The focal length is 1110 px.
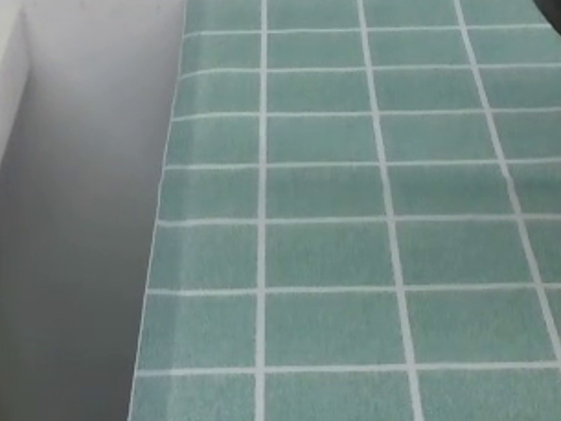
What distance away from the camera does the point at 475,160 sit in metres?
0.445

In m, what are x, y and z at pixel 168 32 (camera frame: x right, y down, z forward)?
(-0.058, -0.092, 0.588)

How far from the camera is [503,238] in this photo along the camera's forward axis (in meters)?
0.402

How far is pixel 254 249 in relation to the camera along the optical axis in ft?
1.306

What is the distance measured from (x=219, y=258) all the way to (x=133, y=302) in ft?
0.996

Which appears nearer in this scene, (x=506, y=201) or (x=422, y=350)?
(x=422, y=350)

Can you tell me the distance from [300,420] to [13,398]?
442mm

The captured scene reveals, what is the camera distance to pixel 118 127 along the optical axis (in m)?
0.619

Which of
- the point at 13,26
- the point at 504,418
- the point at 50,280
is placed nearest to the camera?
the point at 504,418

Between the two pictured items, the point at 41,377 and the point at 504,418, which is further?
the point at 41,377

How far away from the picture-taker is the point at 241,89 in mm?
493

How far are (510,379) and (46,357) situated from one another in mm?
429

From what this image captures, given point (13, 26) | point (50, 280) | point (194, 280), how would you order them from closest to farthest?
point (194, 280)
point (13, 26)
point (50, 280)

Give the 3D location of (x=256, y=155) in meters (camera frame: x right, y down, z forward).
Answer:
(-0.010, -0.022, 0.450)

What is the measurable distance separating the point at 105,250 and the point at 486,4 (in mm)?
263

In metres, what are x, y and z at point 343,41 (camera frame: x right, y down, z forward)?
(0.029, -0.079, 0.530)

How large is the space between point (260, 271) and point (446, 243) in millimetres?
69

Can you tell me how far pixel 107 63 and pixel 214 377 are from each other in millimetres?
294

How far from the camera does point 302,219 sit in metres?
0.413

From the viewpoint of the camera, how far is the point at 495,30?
53.8 centimetres

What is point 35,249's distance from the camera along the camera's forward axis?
26.06 inches

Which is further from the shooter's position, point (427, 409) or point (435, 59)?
point (435, 59)

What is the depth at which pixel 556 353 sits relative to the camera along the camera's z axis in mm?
351
